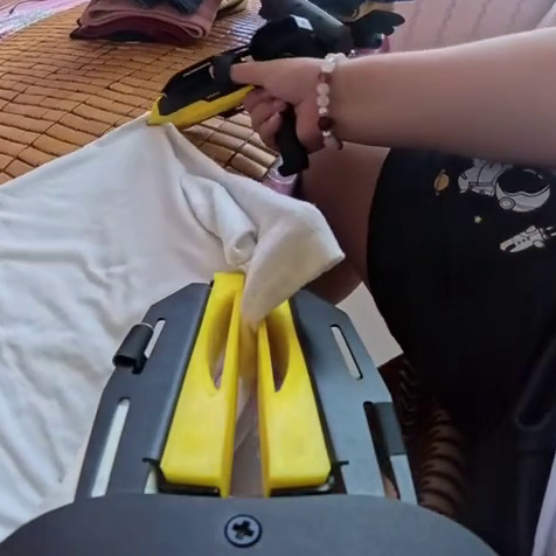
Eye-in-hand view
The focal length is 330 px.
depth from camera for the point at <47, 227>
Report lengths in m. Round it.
roughly 0.24 meters

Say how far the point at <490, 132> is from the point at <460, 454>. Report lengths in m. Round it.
roughly 0.23 meters

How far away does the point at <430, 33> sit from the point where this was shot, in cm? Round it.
roughly 103 centimeters

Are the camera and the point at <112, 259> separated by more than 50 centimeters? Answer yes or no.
no

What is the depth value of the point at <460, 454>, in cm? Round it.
roughly 21 centimeters

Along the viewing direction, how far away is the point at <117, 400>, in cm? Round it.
roughly 7 centimeters

